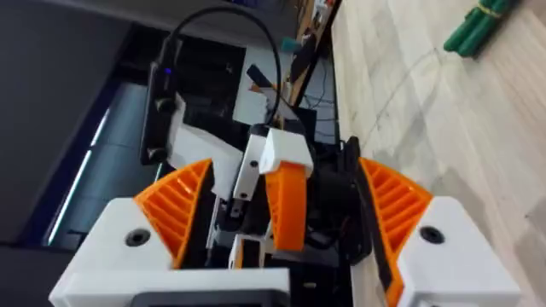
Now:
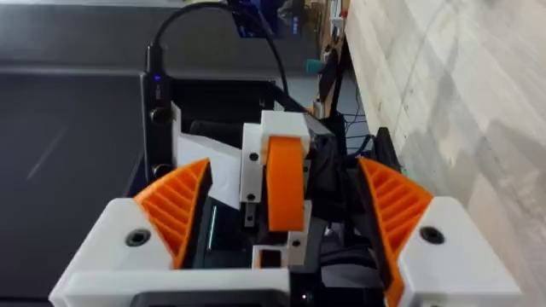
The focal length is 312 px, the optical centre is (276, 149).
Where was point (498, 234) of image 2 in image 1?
hidden
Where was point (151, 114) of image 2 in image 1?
[157, 104]
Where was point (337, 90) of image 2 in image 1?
[309, 75]
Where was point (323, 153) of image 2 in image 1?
hidden
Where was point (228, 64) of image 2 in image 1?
[200, 20]
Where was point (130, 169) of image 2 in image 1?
[79, 113]
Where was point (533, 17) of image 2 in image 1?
[497, 100]
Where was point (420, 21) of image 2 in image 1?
[407, 57]
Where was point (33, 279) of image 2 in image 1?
out of view
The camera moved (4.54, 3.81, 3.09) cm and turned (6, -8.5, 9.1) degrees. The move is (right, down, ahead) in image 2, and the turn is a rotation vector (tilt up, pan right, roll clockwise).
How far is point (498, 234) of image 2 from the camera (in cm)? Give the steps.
Same point in image 1: hidden, so can't triangulate
Depth by eye ~ 22.2 cm
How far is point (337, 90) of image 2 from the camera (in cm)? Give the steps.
Same point in image 1: (309, 75)
Lens distortion: small
With the camera's turn undone = (309, 75) rotated by (-6, 8.5, -9.1) degrees = (346, 99)
Shift in x = 346 - 337 = 9 px, too small to triangulate
Depth by eye ~ 137.3 cm
